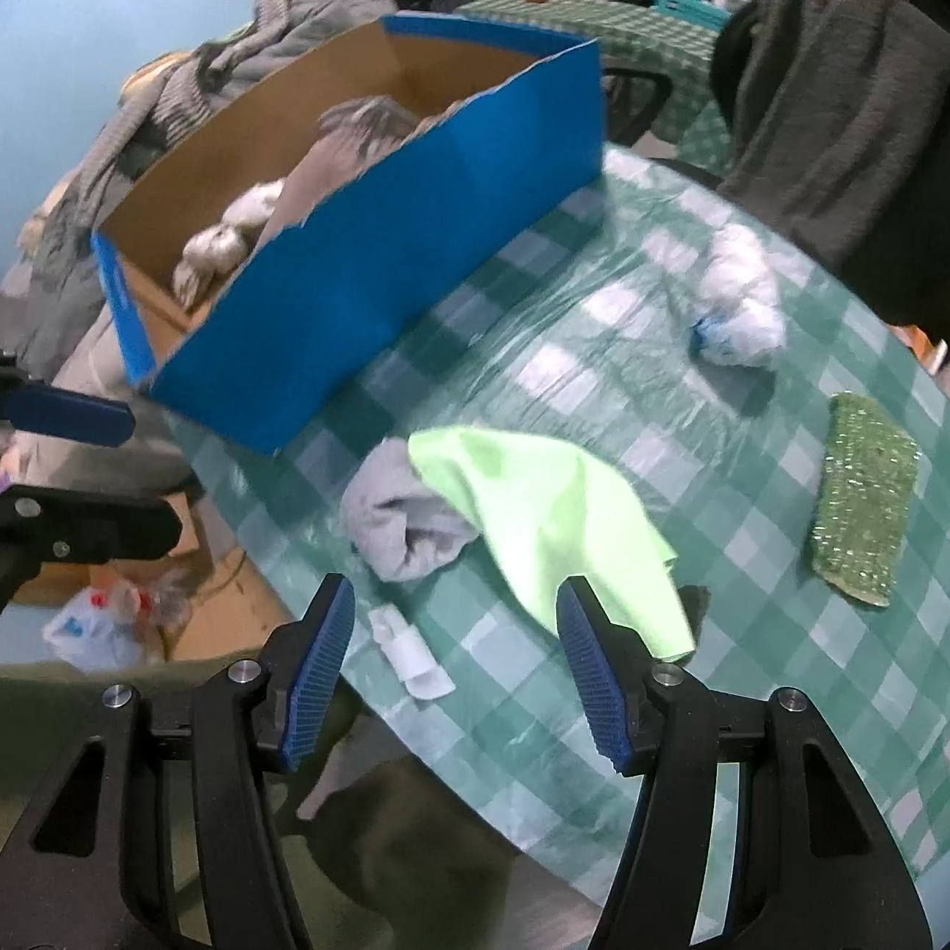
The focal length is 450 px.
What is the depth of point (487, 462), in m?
0.177
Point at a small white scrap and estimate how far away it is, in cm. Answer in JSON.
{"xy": [412, 651], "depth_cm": 19.7}
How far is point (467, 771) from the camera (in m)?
0.187
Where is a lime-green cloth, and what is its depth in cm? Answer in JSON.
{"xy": [544, 512], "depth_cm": 17.8}
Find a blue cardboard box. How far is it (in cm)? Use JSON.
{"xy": [361, 278], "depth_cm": 20.0}
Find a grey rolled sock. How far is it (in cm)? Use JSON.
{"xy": [397, 519], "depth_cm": 18.5}
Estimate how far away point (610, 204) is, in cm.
25.1
